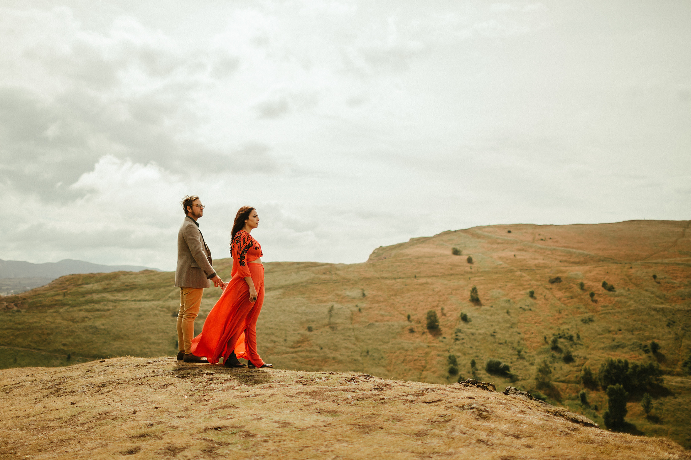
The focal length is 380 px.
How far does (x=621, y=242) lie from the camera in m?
70.8

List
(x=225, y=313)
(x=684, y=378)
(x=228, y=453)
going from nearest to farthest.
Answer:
(x=228, y=453) < (x=225, y=313) < (x=684, y=378)

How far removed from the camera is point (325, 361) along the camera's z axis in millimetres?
44094

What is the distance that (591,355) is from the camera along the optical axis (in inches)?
1646

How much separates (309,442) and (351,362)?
42410 millimetres

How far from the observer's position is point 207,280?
26.0 feet

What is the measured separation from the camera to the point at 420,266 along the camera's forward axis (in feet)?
214

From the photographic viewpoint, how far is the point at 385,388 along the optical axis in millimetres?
6074

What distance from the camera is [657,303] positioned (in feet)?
159

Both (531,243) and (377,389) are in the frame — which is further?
(531,243)

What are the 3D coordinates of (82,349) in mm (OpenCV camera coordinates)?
(-30762, 13973, 44781)

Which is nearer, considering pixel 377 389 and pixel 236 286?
pixel 377 389

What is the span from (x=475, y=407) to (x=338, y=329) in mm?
45940

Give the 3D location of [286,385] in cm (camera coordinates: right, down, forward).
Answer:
(-96, 256, 632)

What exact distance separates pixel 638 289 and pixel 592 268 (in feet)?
22.1

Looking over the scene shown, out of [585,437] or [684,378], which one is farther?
[684,378]

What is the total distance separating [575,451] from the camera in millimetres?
3598

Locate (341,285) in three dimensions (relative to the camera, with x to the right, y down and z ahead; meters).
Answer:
(-0.56, 8.84, 60.81)

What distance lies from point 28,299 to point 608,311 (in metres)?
79.2

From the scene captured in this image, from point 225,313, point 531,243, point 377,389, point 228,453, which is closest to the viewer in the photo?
point 228,453

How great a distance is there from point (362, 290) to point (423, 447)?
55.3 meters

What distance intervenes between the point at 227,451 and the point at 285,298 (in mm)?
54903

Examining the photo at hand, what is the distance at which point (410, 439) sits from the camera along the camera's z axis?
157 inches
